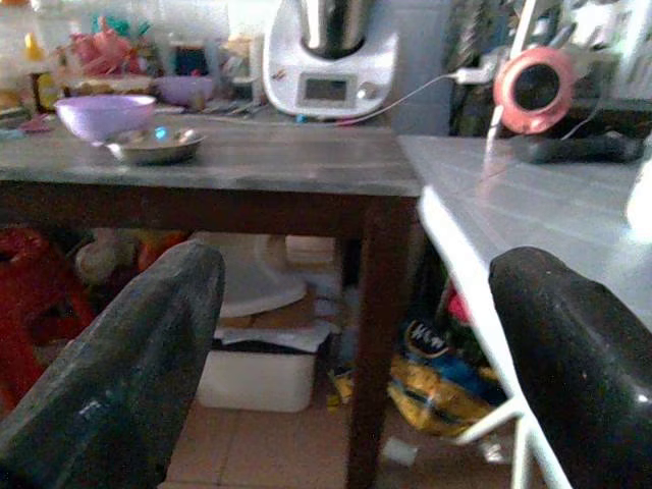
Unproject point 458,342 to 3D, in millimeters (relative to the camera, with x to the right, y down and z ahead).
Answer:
(308, 240, 954)

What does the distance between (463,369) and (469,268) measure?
0.641 metres

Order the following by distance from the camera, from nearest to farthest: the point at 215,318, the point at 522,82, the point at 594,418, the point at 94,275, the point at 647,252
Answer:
the point at 594,418 < the point at 215,318 < the point at 647,252 < the point at 522,82 < the point at 94,275

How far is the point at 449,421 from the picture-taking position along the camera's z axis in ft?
2.874

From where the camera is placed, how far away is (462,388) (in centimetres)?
88.1

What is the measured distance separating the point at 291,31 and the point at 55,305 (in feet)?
2.756

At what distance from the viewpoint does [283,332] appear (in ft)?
3.149

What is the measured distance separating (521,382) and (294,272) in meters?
1.010

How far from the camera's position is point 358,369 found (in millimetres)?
687

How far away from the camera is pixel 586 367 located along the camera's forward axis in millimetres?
65

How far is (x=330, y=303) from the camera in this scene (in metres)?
1.046

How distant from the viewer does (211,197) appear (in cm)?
54.3

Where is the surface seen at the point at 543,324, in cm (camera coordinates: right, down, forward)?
(4.1, 1.6, 7.7)

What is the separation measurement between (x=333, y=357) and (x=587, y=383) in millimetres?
1043

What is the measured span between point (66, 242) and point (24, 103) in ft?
1.146

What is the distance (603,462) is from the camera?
6.4cm

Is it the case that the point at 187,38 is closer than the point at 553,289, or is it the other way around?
the point at 553,289

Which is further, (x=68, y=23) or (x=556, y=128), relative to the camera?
(x=68, y=23)

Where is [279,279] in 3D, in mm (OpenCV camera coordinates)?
(-120, 104, 1067)

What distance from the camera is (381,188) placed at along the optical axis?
0.523 metres

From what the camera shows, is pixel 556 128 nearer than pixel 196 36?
Yes

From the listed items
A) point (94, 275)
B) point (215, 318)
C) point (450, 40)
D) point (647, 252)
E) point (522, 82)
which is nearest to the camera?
point (215, 318)

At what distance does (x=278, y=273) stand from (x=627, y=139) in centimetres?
78.2
